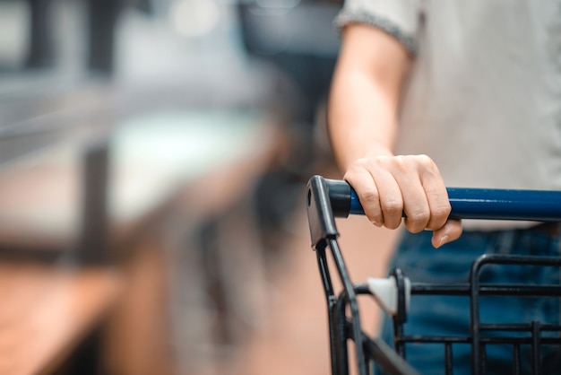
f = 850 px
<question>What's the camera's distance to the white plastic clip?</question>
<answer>Roughly 0.74m</answer>
